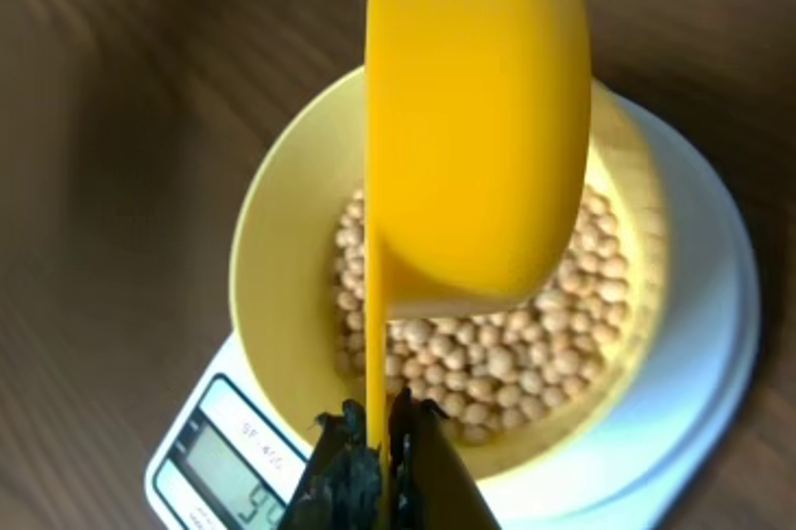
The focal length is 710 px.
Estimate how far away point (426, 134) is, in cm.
9.2
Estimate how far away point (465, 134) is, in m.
0.093
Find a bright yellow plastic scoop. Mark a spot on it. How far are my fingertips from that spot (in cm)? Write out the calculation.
Where the fingertips would meet: at (360, 479), depth ≈ 9.5 cm
Bright yellow plastic scoop: at (478, 59), depth ≈ 9.3 cm
Forward = object depth − fingertip depth = 9.3 − 9.5 = -0.2 cm
Right of the fingertips ≈ 1.6 cm
Down from the fingertips ≈ -5.6 cm
Total distance = √(forward² + right² + down²) = √((-0.2)² + 1.6² + (-5.6)²) = 5.8 cm
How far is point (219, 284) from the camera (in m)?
0.312
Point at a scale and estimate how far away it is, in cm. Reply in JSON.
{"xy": [579, 507], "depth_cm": 19.4}
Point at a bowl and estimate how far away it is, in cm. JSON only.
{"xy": [308, 177], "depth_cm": 22.1}
